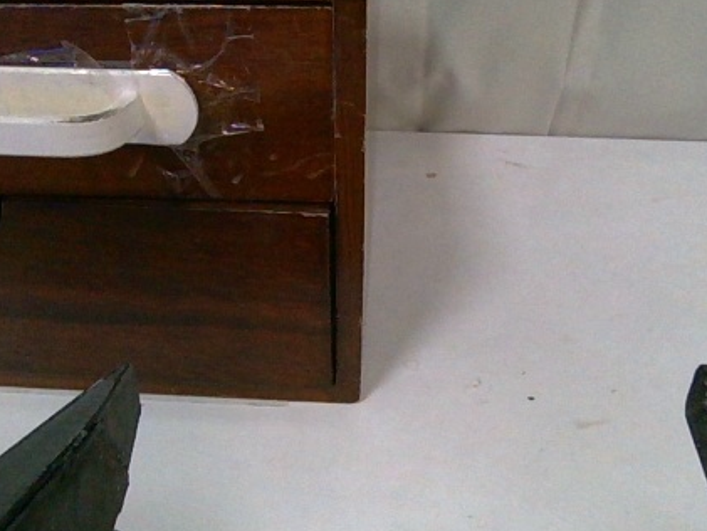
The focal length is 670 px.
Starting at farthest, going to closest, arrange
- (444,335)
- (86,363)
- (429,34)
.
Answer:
(429,34) > (444,335) > (86,363)

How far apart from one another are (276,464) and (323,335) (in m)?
0.07

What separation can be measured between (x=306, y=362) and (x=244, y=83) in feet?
0.48

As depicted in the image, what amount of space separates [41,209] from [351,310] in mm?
147

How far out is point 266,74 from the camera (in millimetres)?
251

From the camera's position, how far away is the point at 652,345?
1.344ft

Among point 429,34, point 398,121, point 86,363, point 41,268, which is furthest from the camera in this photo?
point 398,121

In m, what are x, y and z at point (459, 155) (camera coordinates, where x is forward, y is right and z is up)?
(0.633, 0.100, 0.105)

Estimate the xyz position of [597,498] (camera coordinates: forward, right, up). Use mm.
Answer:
(315, 113, -108)

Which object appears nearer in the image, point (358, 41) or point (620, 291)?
point (358, 41)

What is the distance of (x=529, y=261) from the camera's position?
1.589ft

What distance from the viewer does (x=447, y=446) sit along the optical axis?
0.34 meters

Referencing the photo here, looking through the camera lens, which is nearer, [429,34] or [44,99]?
[44,99]

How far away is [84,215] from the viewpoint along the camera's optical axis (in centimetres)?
29.0

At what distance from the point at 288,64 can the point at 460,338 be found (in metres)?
0.22

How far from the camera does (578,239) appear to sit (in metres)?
0.51

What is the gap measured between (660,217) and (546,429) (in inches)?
10.59

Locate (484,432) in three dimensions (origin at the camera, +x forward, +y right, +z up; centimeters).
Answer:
(34.8, 6.7, -8.5)

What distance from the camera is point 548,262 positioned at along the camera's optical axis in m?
0.48

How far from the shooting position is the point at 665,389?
1.238 ft

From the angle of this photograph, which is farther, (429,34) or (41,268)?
(429,34)

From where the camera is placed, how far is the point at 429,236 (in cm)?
51.0

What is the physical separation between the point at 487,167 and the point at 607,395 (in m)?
0.29
